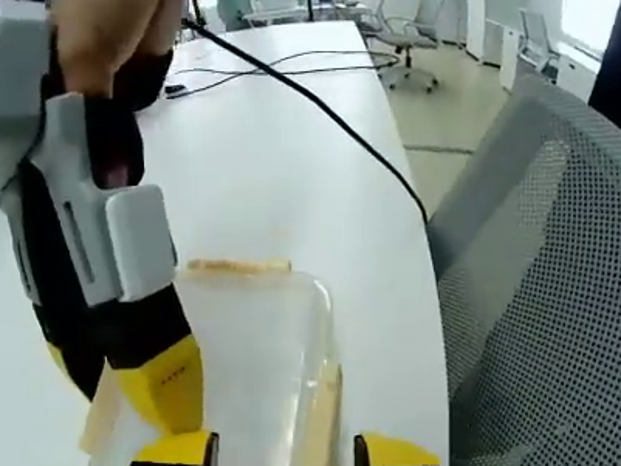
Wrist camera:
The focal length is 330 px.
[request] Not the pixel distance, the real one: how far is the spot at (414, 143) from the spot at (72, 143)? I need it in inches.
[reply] 86.2
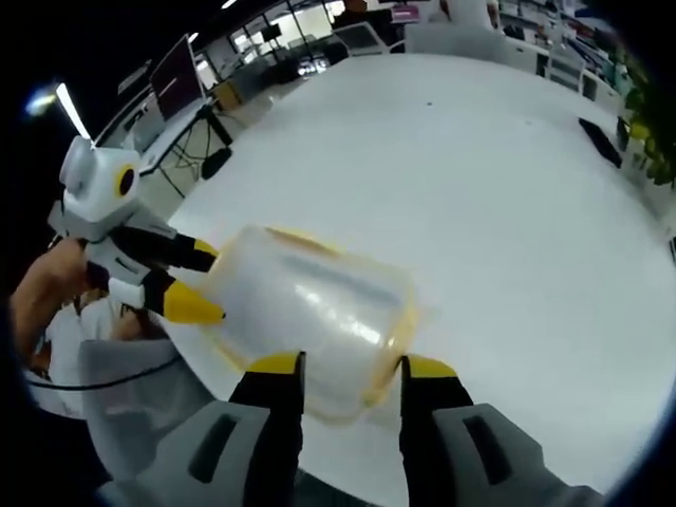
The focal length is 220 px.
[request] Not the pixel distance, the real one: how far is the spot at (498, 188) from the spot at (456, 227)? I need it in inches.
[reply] 3.5
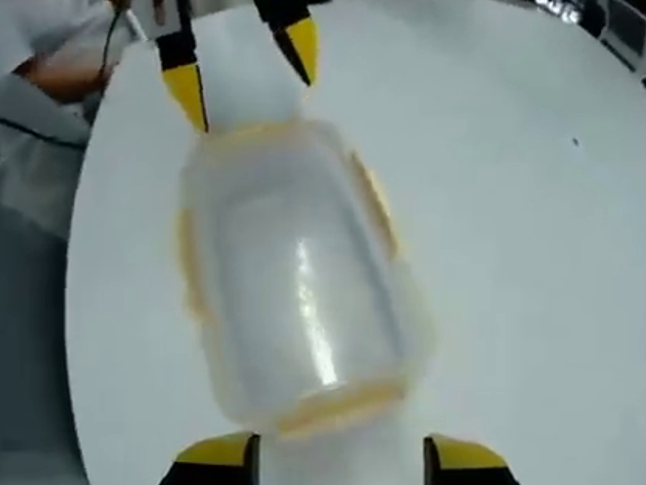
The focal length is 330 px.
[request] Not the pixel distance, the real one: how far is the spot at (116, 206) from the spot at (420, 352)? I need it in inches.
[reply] 11.7
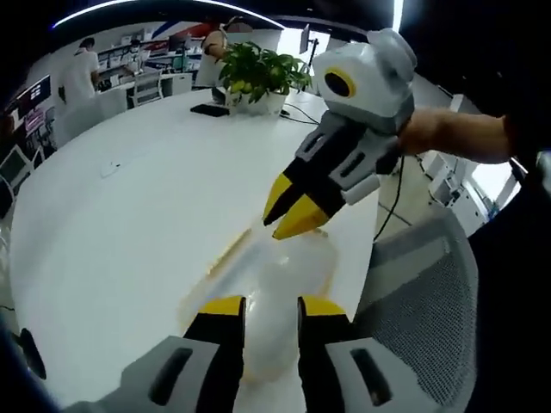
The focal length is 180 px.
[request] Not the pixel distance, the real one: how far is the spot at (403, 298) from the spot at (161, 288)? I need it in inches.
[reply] 13.3
